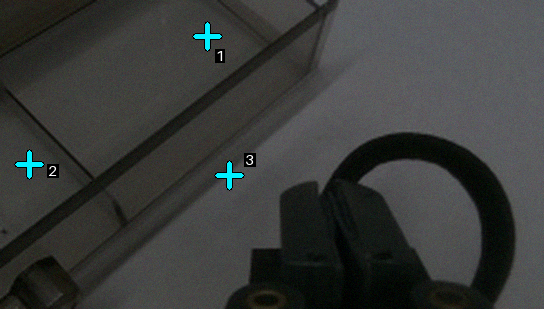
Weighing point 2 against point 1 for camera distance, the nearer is point 2.
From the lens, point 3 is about 13.8 cm away.
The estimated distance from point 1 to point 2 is 6.7 cm.
